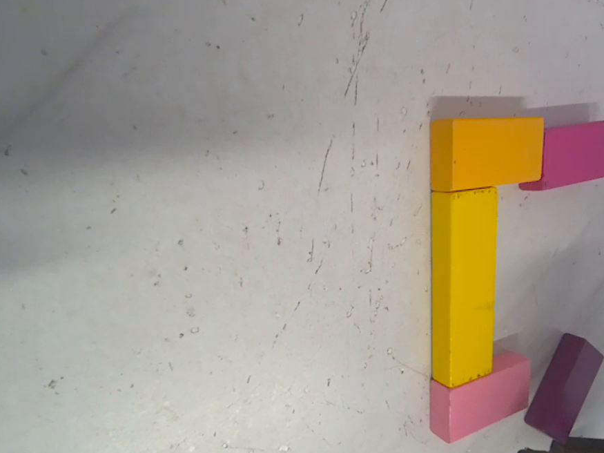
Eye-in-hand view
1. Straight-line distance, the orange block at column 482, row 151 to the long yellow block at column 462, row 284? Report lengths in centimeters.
5.8
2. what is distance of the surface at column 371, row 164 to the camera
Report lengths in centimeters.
20.5
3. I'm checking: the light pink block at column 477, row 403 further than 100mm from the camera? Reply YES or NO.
YES
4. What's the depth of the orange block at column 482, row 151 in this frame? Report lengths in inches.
8.4
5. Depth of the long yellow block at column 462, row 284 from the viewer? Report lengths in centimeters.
21.6
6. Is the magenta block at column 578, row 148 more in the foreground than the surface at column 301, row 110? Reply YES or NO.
NO
